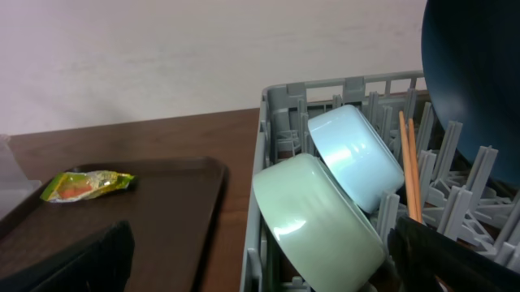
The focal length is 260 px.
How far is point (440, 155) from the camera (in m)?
0.312
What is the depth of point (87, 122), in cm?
64.6
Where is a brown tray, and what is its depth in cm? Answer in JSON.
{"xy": [168, 207], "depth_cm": 35.9}
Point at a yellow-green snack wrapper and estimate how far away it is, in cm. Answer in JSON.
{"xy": [73, 186], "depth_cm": 40.4}
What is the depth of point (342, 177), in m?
0.239
